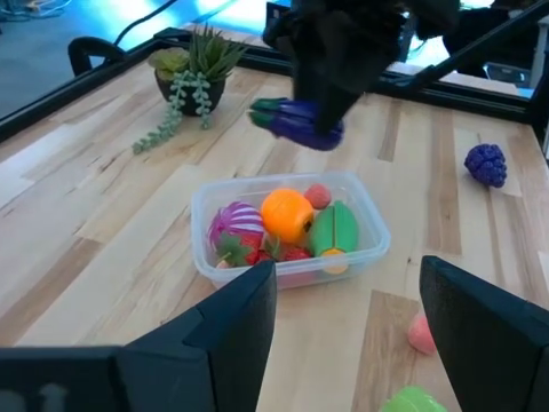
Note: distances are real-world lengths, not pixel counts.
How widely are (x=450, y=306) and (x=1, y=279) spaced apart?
0.393 metres

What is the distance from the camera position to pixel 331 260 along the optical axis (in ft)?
1.015

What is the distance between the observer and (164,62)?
0.546 metres

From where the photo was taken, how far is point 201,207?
0.358 metres

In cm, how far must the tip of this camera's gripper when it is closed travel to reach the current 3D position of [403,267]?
28.9

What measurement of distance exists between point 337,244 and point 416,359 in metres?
0.117

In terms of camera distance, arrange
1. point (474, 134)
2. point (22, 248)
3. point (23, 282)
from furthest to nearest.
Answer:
point (474, 134) → point (22, 248) → point (23, 282)

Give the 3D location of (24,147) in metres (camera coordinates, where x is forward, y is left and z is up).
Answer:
(0.507, 0.318, 0.075)

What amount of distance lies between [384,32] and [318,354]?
24.7cm

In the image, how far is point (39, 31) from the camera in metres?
3.396

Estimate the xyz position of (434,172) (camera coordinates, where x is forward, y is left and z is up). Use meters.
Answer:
(0.499, -0.223, 0.047)

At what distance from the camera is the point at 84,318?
32.4cm

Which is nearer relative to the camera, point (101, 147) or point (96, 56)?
point (101, 147)

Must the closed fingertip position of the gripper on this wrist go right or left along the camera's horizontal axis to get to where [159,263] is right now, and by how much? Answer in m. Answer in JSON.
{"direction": "left", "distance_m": 0.131}

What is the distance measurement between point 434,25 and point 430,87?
19.86 inches

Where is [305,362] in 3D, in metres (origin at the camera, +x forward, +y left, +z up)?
(0.297, -0.026, -0.126)

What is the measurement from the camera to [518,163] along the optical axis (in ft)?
1.721

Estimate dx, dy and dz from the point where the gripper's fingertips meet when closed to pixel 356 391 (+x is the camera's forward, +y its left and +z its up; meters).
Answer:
(0.171, -0.042, -0.123)

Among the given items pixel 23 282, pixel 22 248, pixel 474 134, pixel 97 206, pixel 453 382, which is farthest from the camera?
pixel 474 134

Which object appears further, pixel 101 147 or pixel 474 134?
pixel 474 134

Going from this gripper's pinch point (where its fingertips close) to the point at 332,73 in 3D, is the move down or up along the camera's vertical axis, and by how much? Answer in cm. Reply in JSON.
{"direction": "up", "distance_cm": 11.0}

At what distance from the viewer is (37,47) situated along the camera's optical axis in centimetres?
313.0

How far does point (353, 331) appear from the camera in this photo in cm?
31.7

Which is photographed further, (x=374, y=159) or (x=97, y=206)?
(x=374, y=159)

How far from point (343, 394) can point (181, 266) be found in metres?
0.189

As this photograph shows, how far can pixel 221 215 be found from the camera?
14.16 inches
